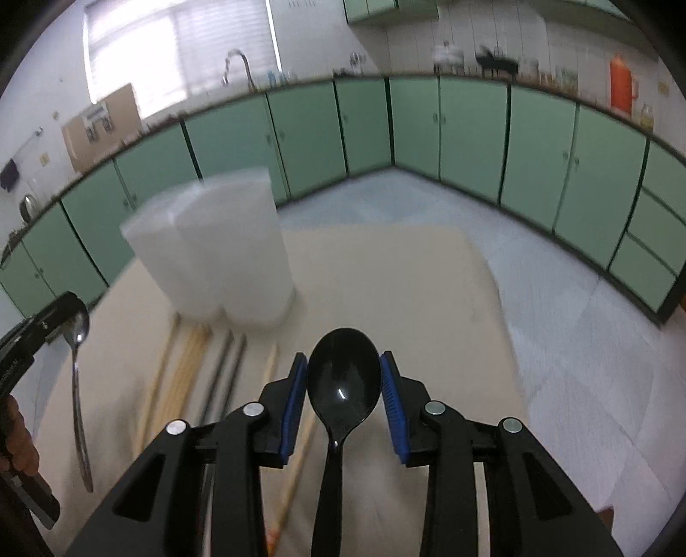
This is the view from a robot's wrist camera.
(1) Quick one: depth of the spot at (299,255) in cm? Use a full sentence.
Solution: The distance between the lens and the spot at (299,255) is 31.3cm.
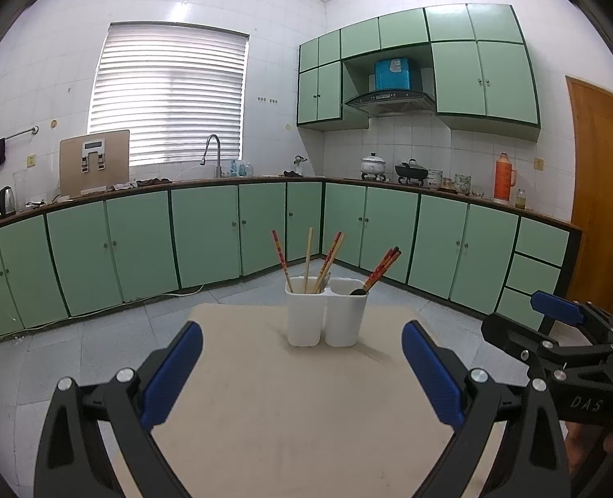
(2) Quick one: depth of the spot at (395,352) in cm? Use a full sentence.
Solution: The distance between the lens and the spot at (395,352) is 44.6cm.
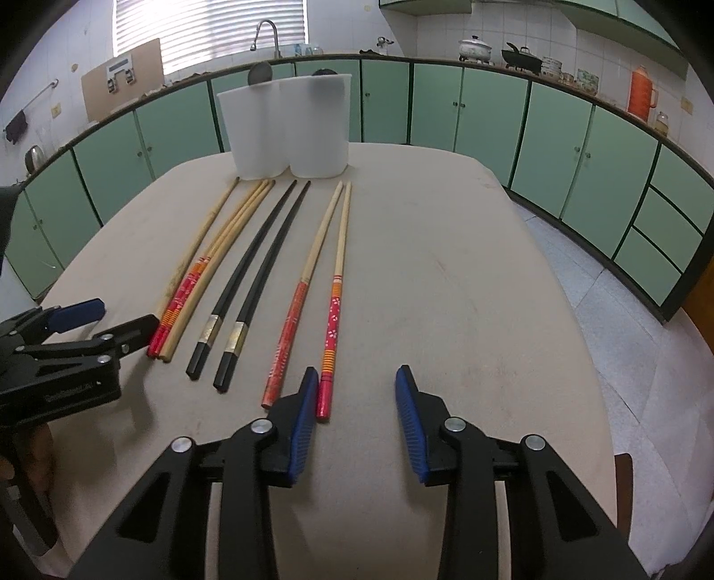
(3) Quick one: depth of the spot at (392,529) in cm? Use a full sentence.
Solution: The distance between the lens and the spot at (392,529) is 7.9cm.
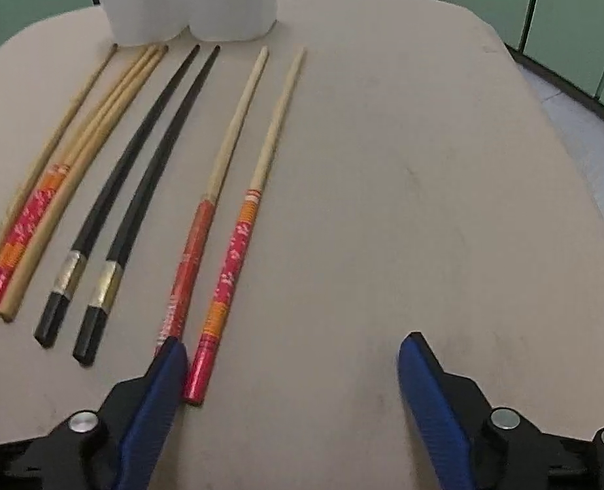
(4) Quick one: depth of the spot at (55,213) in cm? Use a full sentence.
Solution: The distance between the lens and the spot at (55,213) is 16.0cm.
